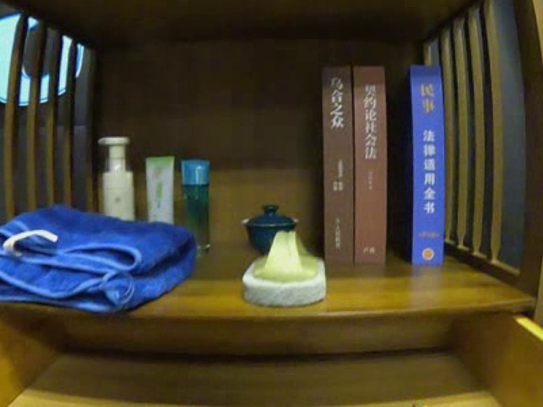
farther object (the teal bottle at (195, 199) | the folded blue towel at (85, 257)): the teal bottle
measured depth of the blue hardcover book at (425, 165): 49.7 cm
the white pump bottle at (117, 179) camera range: 58.4 cm
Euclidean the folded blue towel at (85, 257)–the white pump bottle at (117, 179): 23.5 cm
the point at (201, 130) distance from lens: 69.1 cm
